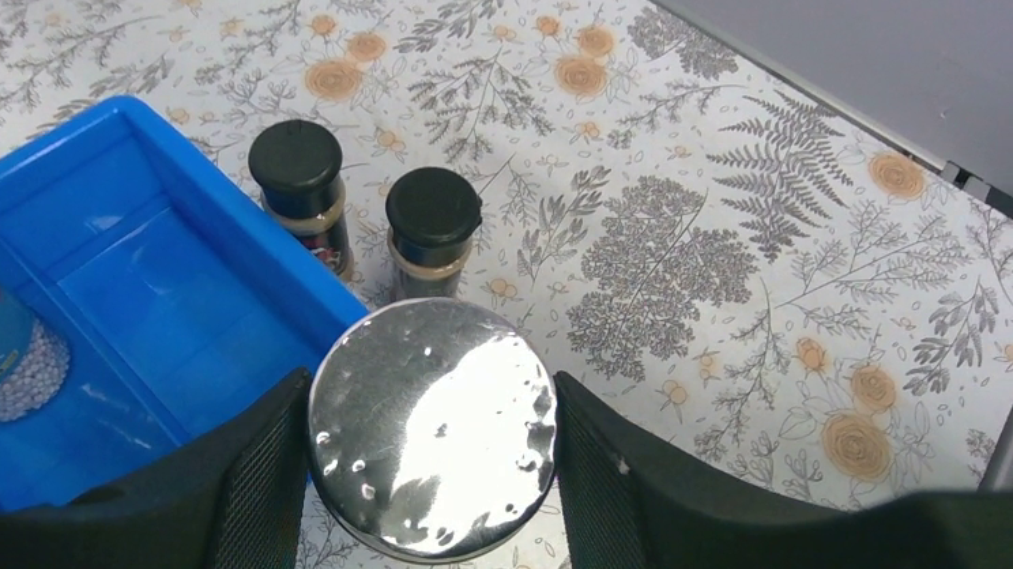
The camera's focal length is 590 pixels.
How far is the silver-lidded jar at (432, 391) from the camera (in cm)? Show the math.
Real size ~ 5.8 cm
Edge pixels: (432, 298), (432, 562)
Size in the image = 562 - 298 = 264 px
Distance = focal length * real size / size in the image = 590 * 5.8 / 264 = 13.0 cm
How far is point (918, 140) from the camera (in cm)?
48.5
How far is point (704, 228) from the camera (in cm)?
38.7
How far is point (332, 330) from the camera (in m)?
0.268
